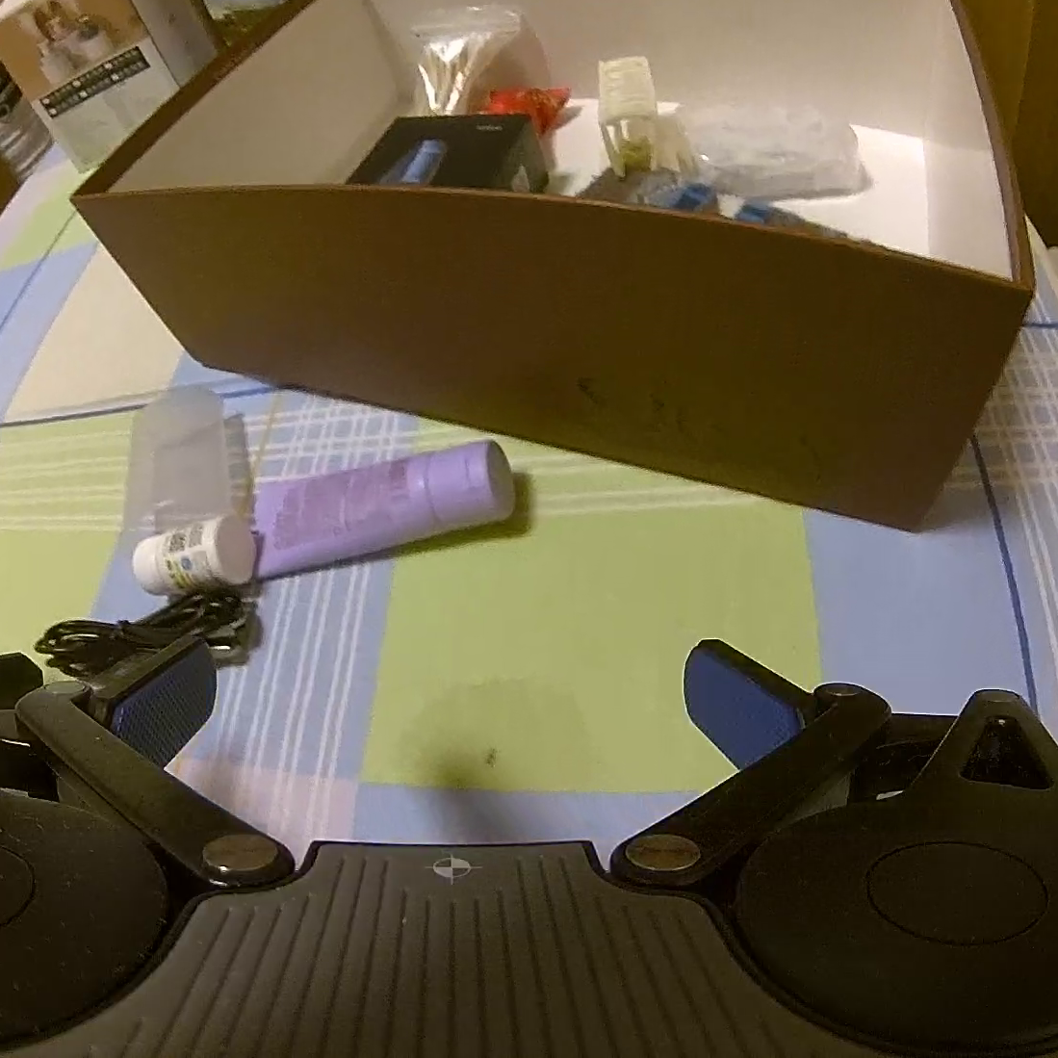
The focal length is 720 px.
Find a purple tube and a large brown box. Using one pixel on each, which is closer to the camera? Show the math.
Purple tube: pixel (316, 521), depth ≈ 26.8 cm
Large brown box: pixel (802, 369), depth ≈ 17.4 cm
Depths: 17.4 < 26.8
Closer to the camera: large brown box
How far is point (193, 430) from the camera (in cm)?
32.7
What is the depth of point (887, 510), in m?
0.207
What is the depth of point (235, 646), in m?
0.260
